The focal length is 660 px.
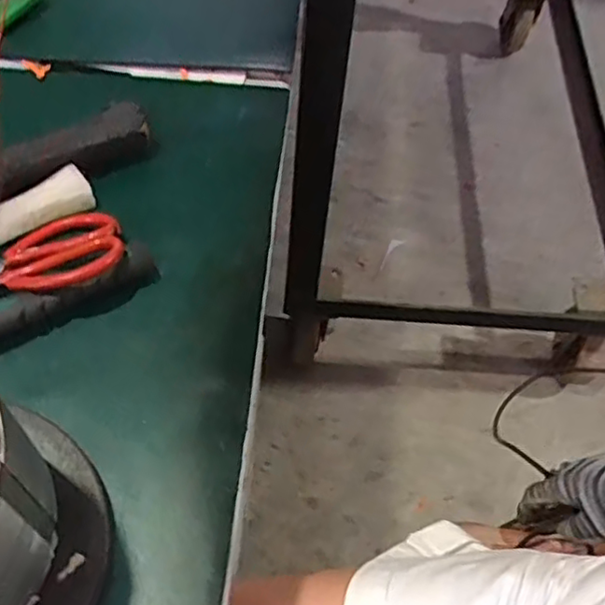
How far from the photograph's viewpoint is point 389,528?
3.610 ft

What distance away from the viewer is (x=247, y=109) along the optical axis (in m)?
0.56

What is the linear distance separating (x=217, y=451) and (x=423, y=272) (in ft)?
3.59

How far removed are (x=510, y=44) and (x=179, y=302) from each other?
1.73 m

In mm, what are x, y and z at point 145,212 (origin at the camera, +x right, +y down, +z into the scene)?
(-120, -67, 502)

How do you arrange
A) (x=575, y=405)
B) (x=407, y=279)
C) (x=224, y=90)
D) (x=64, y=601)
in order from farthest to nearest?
(x=407, y=279)
(x=575, y=405)
(x=224, y=90)
(x=64, y=601)

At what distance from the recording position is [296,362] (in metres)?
1.27

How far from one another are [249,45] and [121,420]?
0.68m

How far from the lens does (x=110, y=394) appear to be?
16.63 inches

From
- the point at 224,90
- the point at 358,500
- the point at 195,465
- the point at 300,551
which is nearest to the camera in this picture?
the point at 195,465

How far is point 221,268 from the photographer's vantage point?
48.8cm

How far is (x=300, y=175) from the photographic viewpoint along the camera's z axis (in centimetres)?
97.9

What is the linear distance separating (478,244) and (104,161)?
1.17m

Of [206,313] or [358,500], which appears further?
[358,500]

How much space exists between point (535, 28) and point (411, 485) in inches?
48.60

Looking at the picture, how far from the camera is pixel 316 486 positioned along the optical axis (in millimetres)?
1142

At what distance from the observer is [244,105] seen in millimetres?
563

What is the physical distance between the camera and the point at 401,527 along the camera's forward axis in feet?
3.61

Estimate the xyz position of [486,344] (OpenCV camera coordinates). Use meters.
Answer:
(0.352, 0.088, 1.342)

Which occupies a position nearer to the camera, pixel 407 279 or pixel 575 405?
pixel 575 405

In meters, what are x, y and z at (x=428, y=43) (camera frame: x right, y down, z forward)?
(0.304, -0.642, 1.847)

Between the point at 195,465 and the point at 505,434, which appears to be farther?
the point at 505,434

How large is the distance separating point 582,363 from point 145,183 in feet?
3.22
